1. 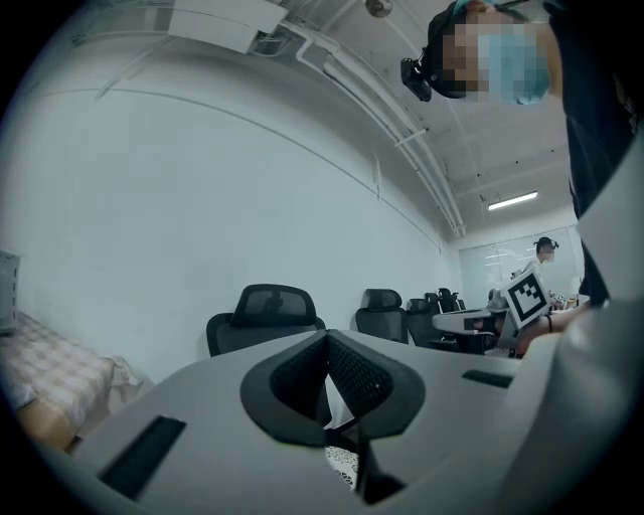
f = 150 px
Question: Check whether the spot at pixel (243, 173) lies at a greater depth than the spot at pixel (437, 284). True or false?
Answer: False.

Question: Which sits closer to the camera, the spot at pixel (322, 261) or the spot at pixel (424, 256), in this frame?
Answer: The spot at pixel (322, 261).

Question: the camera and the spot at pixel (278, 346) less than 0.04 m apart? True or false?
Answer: False.

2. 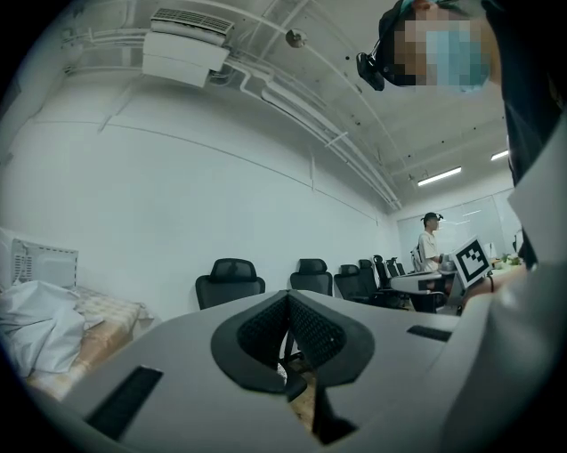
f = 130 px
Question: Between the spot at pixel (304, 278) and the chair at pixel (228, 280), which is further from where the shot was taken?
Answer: The spot at pixel (304, 278).

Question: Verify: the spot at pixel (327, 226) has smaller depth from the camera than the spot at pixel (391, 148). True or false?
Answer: True.

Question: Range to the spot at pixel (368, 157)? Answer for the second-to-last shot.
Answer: 1.60 m.

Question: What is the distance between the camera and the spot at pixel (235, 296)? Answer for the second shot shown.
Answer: 0.89 m.

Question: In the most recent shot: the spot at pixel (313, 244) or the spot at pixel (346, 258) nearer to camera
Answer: The spot at pixel (313, 244).

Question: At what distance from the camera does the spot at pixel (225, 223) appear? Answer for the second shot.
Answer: 1.09 m.

